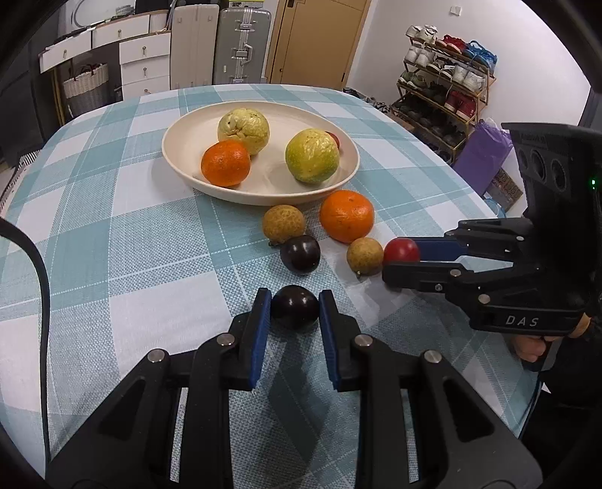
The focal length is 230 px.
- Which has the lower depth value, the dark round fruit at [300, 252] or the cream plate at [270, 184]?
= dark round fruit
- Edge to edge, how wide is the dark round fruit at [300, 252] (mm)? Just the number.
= 25
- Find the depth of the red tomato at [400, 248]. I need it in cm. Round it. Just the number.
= 15
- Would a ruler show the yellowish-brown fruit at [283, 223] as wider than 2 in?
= No
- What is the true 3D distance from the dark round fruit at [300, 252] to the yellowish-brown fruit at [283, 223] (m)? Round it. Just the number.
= 0.02
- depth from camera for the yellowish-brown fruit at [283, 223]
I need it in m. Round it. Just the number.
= 0.15
